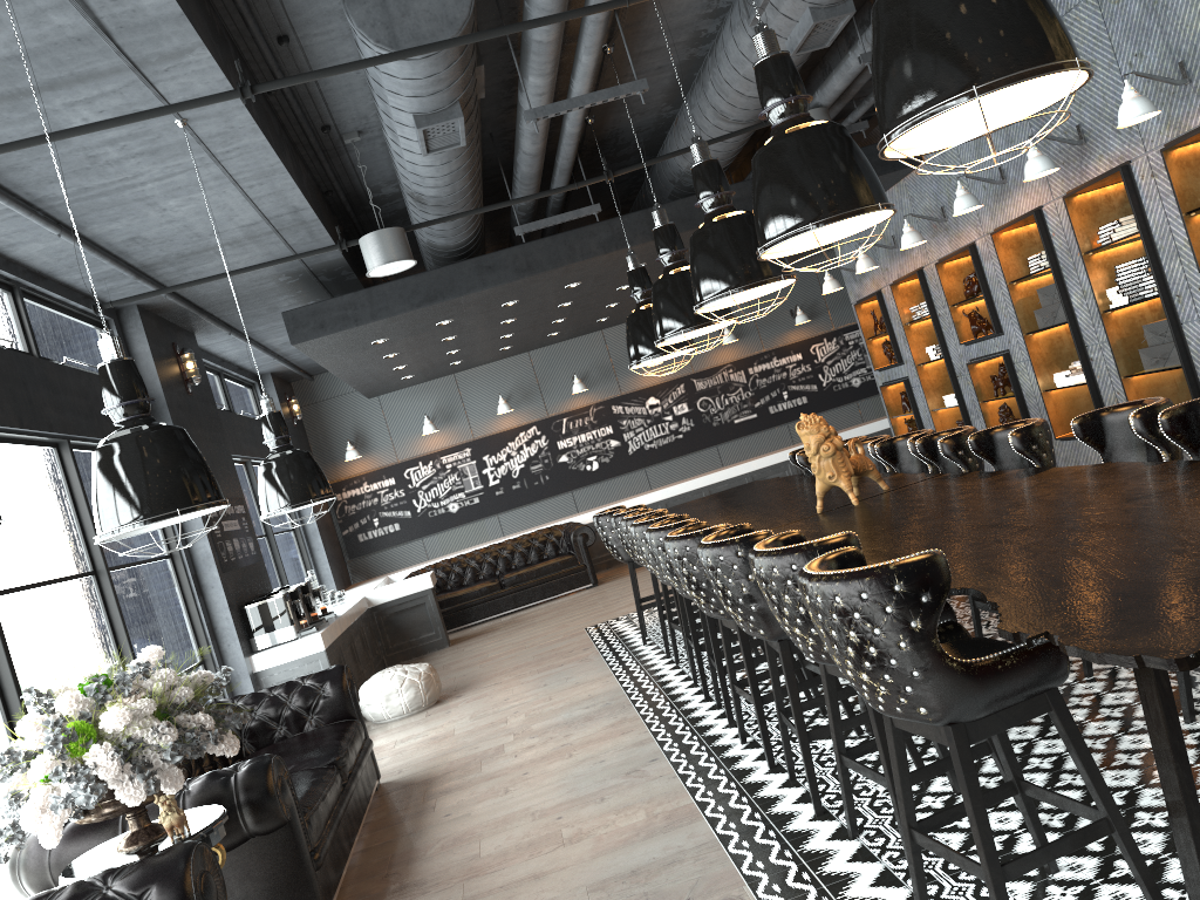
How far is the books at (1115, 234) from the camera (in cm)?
738.3
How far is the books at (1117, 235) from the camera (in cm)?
735.5
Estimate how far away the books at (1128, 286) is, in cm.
738.6
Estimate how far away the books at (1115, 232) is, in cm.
736.6
